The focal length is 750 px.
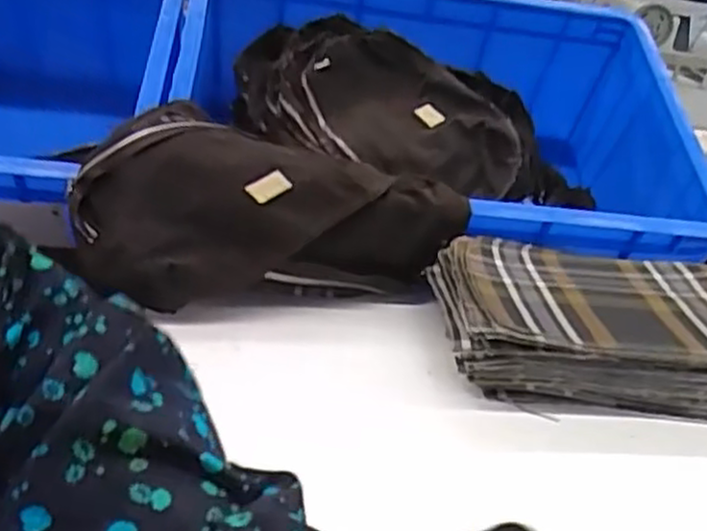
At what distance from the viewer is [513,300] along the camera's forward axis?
551 mm

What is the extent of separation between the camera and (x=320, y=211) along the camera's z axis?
0.58 meters

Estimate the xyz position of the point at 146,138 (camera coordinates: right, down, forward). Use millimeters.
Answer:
(-156, -96, 575)

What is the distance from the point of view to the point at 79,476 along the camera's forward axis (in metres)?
0.27

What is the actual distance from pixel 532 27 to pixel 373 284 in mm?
437

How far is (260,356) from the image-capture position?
539 millimetres

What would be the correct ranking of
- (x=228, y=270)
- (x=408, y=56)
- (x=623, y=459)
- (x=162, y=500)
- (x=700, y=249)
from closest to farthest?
(x=162, y=500) < (x=623, y=459) < (x=228, y=270) < (x=700, y=249) < (x=408, y=56)

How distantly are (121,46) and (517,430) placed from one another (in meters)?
0.58

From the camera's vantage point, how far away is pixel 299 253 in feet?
1.87

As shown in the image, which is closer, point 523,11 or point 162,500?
point 162,500

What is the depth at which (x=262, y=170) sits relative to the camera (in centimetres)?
57.7

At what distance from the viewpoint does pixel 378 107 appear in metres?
0.76

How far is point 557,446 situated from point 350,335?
0.563ft

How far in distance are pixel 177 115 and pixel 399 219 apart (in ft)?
0.65

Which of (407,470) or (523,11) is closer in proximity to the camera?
(407,470)

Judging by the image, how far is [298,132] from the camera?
0.73 metres

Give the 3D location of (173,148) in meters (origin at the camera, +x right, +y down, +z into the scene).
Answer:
(-0.136, -0.089, 0.575)

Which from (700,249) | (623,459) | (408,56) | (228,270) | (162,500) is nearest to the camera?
(162,500)

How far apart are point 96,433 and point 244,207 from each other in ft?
1.02

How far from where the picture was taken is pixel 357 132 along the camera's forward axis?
740mm

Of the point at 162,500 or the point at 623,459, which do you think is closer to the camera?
the point at 162,500

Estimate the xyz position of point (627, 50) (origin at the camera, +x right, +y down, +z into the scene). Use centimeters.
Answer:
(33.0, -25.9, 88.2)

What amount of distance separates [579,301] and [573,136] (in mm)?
471
